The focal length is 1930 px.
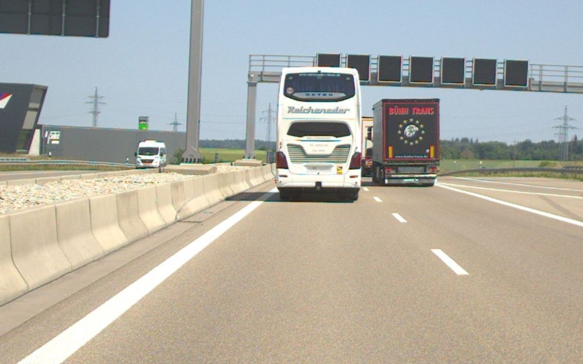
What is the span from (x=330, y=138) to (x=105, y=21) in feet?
43.0

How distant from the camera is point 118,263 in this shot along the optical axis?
2599cm

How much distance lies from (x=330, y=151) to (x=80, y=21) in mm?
13644

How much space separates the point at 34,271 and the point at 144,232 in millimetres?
11042

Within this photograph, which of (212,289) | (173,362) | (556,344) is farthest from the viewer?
(212,289)

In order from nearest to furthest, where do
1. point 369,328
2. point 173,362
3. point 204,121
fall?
point 173,362
point 369,328
point 204,121

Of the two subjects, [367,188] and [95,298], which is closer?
[95,298]

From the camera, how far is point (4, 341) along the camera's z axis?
50.5 ft

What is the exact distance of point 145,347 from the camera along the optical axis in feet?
49.4

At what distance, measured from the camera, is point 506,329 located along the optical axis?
55.7 feet

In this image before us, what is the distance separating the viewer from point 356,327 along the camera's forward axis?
17.0 meters

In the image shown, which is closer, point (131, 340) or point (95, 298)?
point (131, 340)

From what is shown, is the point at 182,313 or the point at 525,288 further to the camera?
the point at 525,288

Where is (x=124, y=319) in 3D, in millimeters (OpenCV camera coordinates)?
(-1506, 1239, 17525)

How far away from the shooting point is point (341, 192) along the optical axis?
184 ft

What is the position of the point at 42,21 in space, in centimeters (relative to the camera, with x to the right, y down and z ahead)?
(-846, -544, 6588)

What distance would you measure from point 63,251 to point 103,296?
2.73 meters

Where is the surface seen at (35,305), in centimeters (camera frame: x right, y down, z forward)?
(-252, 120, 1903)

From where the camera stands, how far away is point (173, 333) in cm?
1634

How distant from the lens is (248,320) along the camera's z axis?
17.7m

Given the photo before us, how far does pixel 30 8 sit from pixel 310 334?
5083cm

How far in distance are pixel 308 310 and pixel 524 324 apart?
2322 millimetres

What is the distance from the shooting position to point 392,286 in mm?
22181
